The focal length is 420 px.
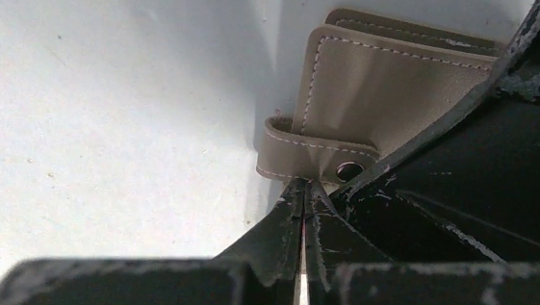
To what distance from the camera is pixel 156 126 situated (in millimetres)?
152

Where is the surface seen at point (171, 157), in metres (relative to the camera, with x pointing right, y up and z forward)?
(-0.036, -0.002, 0.159)

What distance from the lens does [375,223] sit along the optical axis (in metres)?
0.125

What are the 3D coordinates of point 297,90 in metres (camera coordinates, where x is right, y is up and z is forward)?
(0.010, 0.022, 0.144)

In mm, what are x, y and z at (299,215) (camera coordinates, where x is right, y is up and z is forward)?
(8, -16, 110)

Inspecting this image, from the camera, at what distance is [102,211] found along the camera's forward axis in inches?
6.80

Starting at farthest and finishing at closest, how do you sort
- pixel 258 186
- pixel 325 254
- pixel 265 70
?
pixel 258 186 > pixel 265 70 > pixel 325 254

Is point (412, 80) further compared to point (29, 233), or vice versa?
point (29, 233)

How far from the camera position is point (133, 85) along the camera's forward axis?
0.469 feet

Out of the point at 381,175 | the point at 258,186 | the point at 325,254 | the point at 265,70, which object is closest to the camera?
the point at 325,254

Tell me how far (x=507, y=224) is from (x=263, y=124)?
8.7 centimetres

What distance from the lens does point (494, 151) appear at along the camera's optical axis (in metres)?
0.088

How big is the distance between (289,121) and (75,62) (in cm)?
7.3

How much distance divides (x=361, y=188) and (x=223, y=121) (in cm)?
5.6

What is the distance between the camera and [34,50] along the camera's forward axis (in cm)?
13.6

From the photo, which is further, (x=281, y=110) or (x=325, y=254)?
(x=281, y=110)

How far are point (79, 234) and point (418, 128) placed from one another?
0.463ft

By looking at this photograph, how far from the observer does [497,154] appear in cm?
8.7

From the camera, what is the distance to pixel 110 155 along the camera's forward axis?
0.158m

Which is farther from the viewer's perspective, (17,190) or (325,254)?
(17,190)

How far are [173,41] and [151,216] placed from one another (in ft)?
0.246

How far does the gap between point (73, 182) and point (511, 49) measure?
6.04 inches

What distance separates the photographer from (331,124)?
137 mm
